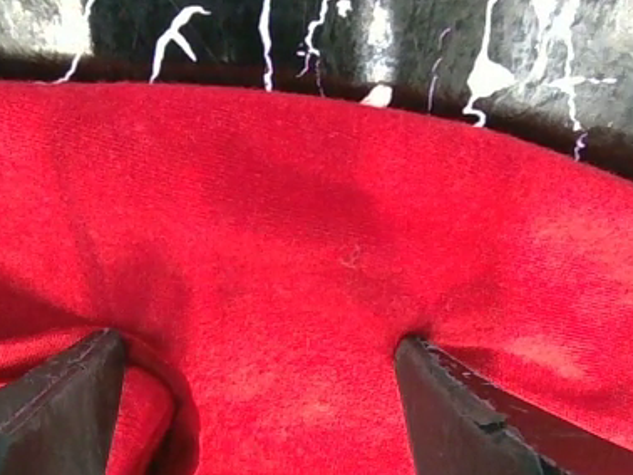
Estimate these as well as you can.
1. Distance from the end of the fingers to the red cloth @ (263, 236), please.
3.4 cm.
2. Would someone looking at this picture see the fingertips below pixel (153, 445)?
No.
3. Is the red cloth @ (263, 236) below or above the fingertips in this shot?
Above.
